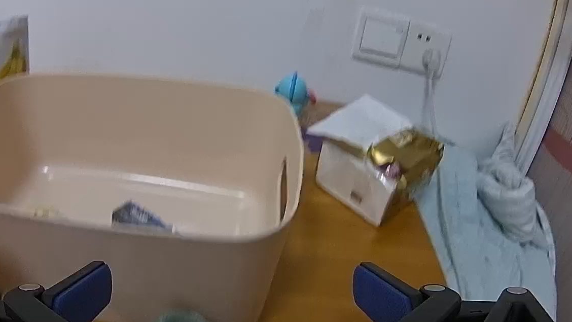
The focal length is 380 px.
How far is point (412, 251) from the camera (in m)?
0.351
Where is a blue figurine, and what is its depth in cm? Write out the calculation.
Location: (294, 90)
Edges: (282, 78), (306, 104)
Span in pixels = √((306 − 282)² + (104 − 78)²) = 35 px
Physical span ≈ 5.3 cm
Depth = focal length × physical span / span in pixels = 380 × 5.3 / 35 = 57.5 cm
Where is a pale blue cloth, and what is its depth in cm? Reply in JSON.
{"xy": [500, 221], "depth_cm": 48.4}
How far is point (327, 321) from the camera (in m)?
0.279
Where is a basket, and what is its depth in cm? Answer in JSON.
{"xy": [190, 242], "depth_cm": 17.9}
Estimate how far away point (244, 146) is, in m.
0.369
